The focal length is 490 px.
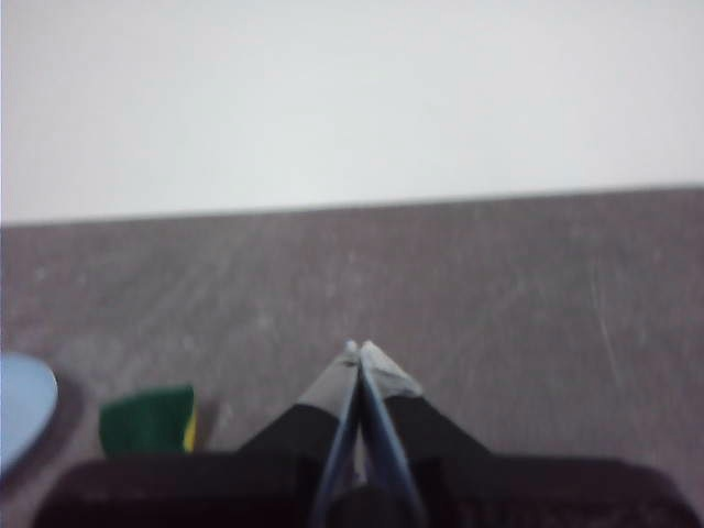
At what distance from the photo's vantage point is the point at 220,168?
0.80 metres

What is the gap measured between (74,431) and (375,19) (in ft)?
1.95

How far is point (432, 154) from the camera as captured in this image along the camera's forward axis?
2.473 feet

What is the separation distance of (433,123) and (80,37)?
52.8 cm

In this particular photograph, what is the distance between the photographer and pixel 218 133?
772 millimetres

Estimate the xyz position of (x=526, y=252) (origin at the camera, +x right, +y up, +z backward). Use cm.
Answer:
(19.8, 1.2, -59.4)

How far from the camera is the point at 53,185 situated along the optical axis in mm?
842

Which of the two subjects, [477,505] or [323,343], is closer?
[477,505]

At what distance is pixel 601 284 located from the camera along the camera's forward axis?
0.52 m

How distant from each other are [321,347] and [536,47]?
0.50 meters

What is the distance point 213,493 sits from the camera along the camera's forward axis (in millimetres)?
53

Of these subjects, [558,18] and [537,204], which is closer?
[558,18]

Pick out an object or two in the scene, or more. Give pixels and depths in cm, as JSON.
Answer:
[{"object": "plate", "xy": [23, 409], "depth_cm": 41.6}, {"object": "cloth", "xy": [150, 420], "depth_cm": 35.4}]

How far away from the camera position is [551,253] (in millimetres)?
585

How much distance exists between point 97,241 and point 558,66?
71.4cm

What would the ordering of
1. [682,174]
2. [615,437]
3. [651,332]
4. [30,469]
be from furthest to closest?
[682,174]
[651,332]
[30,469]
[615,437]

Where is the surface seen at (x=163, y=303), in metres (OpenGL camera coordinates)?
(-0.227, -0.047, -0.572)

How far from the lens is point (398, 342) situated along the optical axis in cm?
46.3
